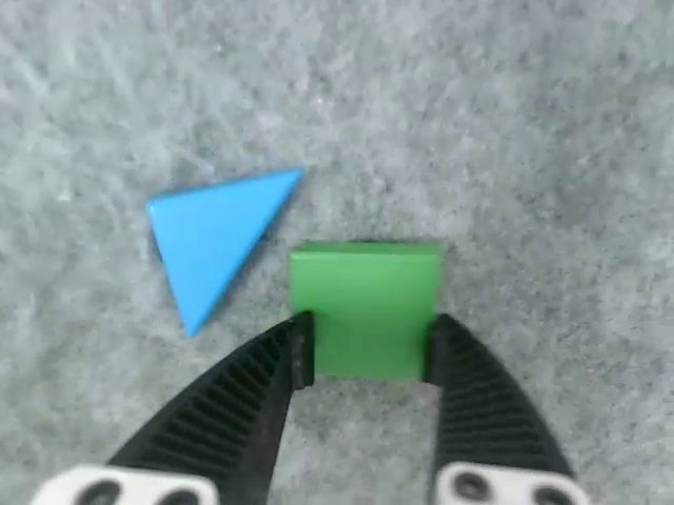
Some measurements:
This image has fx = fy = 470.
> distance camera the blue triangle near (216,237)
roughly 10.5 cm
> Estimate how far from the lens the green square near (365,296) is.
roughly 11.2 cm
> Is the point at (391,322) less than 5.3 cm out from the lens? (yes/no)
no
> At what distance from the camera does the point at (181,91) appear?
roughly 10.1 cm
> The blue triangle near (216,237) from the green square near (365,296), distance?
roughly 3.7 cm
